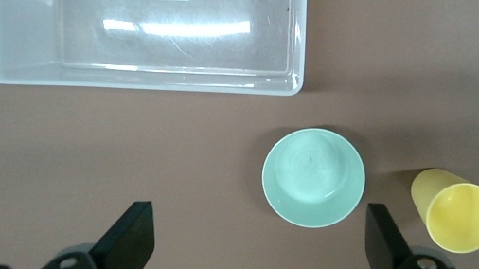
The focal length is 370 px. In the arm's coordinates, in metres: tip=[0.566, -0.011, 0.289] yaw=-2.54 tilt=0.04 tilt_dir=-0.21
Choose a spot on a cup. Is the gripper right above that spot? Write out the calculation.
Cup: at (459, 212)
Spot straight below the gripper: (281, 122)
Error right in the picture ≈ 0.213 m
Error up in the picture ≈ -0.109 m
Picture right, in the arm's axes = (cos(yaw), sin(yaw)) = (cos(-2.54), sin(-2.54)) = (-0.824, -0.566)
Picture up, in the arm's axes = (-sin(yaw), cos(yaw)) = (0.566, -0.824)
Move = error right * picture right + error up * picture up = 0.213 * (-0.824, -0.566) + (-0.109) * (0.566, -0.824) = (-0.237, -0.031) m
Goal = tip + move = (0.566, -0.011) + (-0.237, -0.031) = (0.329, -0.042) m
Distance to move = sqrt((-0.237)^2 + (-0.031)^2) = 0.239 m
Lined up (within 0.02 m)? 0.239 >= 0.02, so no
